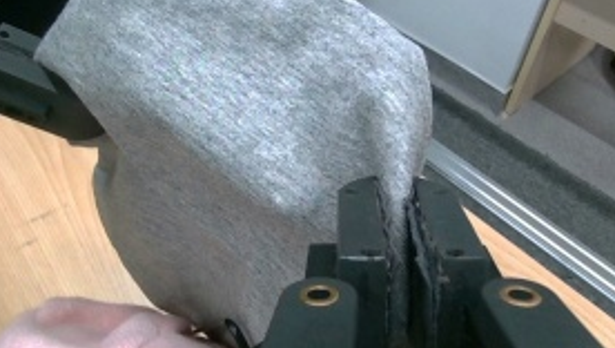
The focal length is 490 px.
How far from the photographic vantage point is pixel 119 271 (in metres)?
0.380

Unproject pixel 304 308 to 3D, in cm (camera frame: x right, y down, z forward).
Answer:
(0.0, 1.8, 6.5)

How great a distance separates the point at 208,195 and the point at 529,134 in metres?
1.423

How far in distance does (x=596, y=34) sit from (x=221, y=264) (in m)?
1.296

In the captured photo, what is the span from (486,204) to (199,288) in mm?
1138

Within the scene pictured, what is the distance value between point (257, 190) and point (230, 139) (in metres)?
0.015

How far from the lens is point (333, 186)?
0.389 feet

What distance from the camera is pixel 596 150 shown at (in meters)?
1.343

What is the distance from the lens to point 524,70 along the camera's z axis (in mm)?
1329

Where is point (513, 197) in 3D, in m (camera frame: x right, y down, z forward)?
(0.538, 0.061, 1.216)

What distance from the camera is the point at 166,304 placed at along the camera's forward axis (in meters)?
0.203

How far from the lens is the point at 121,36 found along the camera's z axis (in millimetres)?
143

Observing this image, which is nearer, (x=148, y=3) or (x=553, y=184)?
(x=148, y=3)

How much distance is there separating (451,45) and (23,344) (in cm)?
149.8

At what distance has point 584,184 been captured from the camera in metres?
1.252

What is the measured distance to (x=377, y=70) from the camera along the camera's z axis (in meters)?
0.115

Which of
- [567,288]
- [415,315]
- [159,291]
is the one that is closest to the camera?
[415,315]

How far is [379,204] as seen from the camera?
0.307 ft

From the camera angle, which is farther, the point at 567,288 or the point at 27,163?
the point at 27,163

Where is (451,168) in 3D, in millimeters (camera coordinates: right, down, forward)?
(390, -15, 1280)

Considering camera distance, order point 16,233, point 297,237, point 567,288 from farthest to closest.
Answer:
point 16,233
point 567,288
point 297,237

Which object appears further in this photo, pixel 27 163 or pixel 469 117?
pixel 469 117

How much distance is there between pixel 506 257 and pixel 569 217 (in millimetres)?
927
